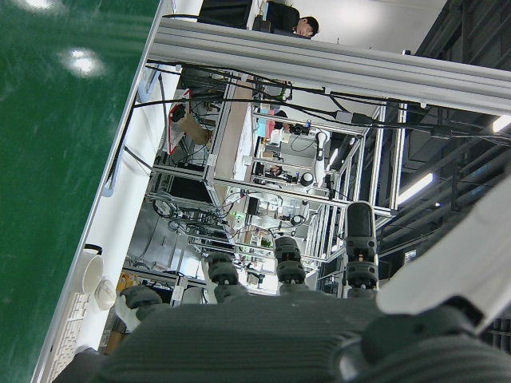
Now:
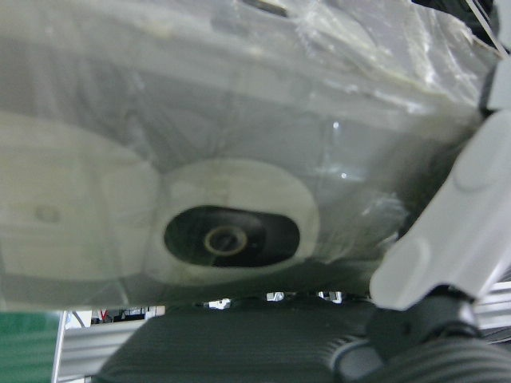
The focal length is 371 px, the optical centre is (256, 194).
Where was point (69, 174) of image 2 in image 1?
out of view
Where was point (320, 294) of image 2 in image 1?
out of view
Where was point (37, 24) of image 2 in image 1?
out of view
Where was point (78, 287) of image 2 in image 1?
out of view
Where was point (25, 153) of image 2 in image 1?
out of view
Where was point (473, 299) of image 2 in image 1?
on the gripper
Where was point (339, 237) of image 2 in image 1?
out of view
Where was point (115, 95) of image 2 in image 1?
out of view
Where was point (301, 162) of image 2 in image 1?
out of view
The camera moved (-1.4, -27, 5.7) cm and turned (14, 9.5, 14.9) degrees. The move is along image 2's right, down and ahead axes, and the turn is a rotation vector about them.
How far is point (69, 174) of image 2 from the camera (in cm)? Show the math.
Same point in image 1: out of view, so can't triangulate
Estimated depth ≈ 10.0 cm
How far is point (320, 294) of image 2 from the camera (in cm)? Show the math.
Same point in image 1: out of view, so can't triangulate
Estimated depth ≈ 13.9 cm
